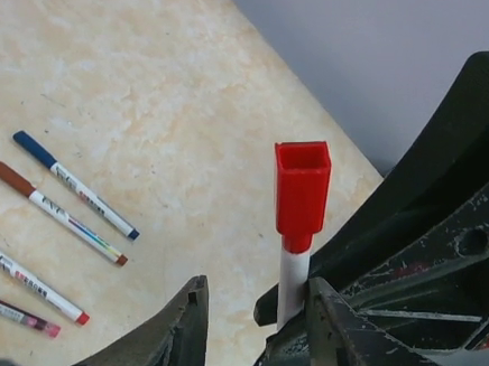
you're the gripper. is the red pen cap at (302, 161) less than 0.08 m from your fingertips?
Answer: yes
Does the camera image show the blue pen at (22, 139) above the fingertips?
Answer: yes
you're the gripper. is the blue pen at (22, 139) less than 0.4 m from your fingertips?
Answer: yes
